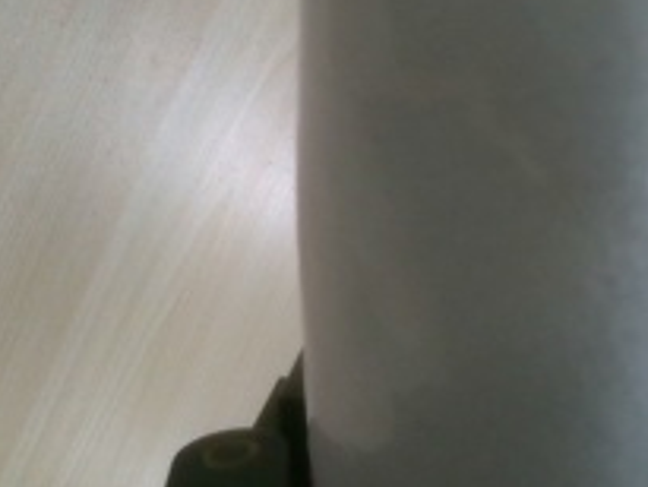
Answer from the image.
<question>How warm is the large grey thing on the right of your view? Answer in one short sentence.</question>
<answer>I can't tell its temperature from a photo.</answer>
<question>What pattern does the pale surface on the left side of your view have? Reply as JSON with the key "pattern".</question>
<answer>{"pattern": "wood grain"}</answer>
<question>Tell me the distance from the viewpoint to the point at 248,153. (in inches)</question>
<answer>12.7</answer>
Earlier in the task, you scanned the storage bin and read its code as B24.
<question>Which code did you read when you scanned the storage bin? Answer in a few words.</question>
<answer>B24</answer>
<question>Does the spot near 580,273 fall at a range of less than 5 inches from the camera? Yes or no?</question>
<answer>yes</answer>
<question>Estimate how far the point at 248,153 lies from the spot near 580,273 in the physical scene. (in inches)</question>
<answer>10.9</answer>
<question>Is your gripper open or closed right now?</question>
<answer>Can't tell from this view</answer>
